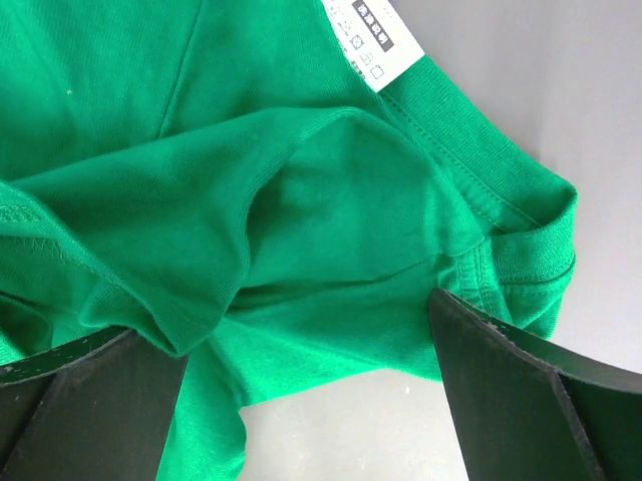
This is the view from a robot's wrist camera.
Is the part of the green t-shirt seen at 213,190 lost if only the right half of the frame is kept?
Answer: Yes.
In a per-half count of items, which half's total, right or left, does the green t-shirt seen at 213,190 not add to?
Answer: Right.
